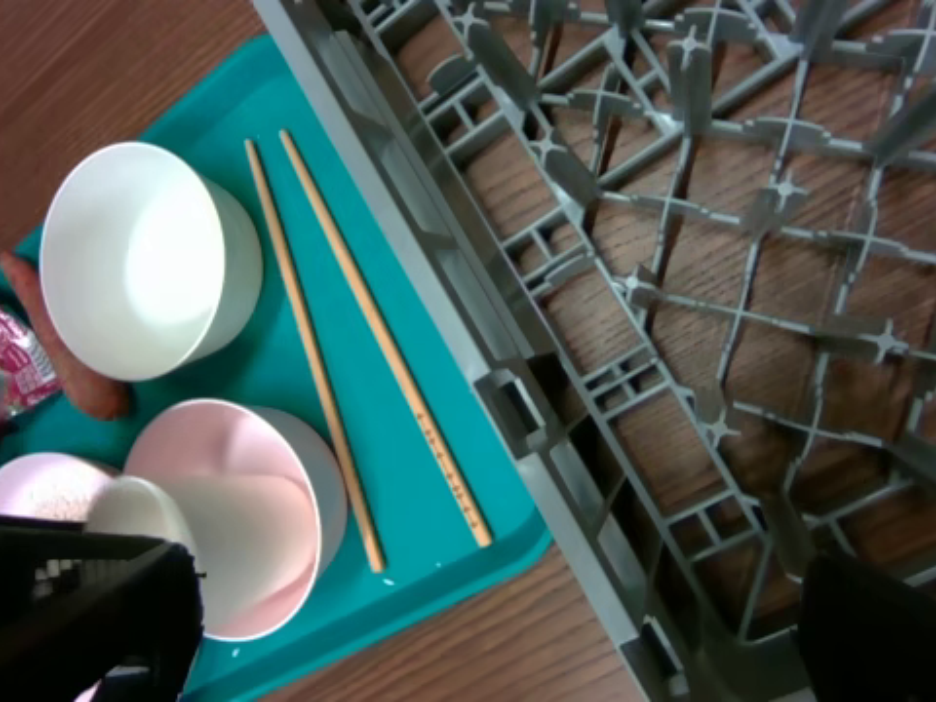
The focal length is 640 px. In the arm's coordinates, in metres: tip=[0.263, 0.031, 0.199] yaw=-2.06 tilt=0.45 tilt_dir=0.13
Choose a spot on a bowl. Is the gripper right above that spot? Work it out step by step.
Bowl: at (149, 246)
Going straight down, the gripper lands at: (619, 401)
Offset right in the picture ~ -0.260 m
Offset up in the picture ~ 0.073 m
Picture right, in the arm's axes = (cos(yaw), sin(yaw)) = (cos(-2.06), sin(-2.06)) = (-0.470, -0.883)
Picture up, in the arm's axes = (-sin(yaw), cos(yaw)) = (0.883, -0.470)
Move = offset right * picture right + offset up * picture up = -0.260 * (-0.470, -0.883) + 0.073 * (0.883, -0.470) = (0.187, 0.195) m
Goal = tip + move = (0.263, 0.031) + (0.187, 0.195) = (0.450, 0.226) m
Distance to move = sqrt(0.187**2 + 0.195**2) = 0.270 m
Lined up (within 0.02 m)? 0.270 >= 0.02, so no
